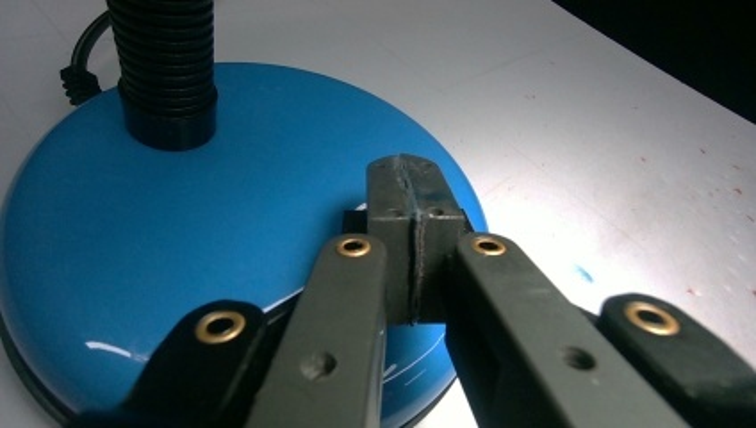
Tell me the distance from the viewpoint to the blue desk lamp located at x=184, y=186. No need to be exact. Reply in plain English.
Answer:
Maybe 4 in.
